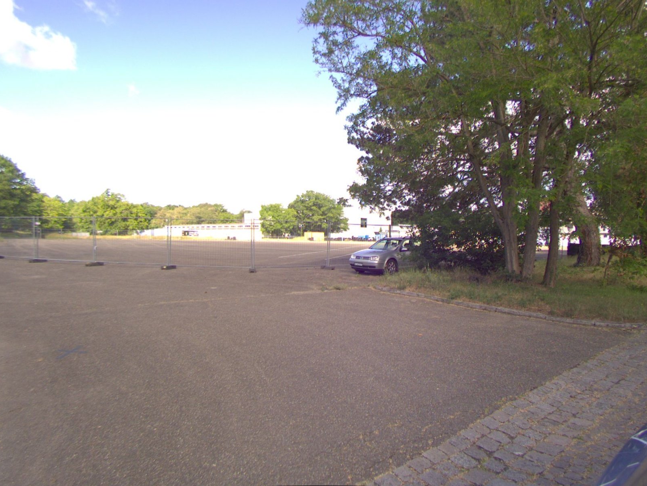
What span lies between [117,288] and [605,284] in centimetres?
1335

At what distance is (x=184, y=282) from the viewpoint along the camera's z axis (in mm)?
11838

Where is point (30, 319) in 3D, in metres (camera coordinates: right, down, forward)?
(-4.94, 1.24, 6.74)

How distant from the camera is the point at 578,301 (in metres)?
8.15

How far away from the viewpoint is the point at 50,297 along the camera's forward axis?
8.87 metres

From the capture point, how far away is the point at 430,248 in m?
14.4

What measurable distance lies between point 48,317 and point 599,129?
11517 millimetres

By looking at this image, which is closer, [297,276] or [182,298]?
[182,298]

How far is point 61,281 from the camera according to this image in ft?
38.1

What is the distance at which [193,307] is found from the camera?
802 cm

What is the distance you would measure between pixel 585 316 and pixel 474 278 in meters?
3.71

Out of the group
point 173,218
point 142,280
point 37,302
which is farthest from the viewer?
point 173,218

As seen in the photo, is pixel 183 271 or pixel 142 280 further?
pixel 183 271

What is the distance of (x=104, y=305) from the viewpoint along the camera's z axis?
8.08m

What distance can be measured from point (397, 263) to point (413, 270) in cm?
267

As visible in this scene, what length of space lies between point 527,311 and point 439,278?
2.84m

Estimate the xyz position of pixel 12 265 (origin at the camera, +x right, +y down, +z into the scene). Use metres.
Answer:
(-12.53, 0.88, 16.11)

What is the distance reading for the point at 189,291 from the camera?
1017cm

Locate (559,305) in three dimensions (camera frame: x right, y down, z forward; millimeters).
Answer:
(4831, 1228, 8246)

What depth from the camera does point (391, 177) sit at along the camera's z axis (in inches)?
515

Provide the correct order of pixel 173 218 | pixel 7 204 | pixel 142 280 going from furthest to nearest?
pixel 7 204
pixel 173 218
pixel 142 280

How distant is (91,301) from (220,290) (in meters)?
2.98

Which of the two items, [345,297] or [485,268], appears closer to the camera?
[345,297]
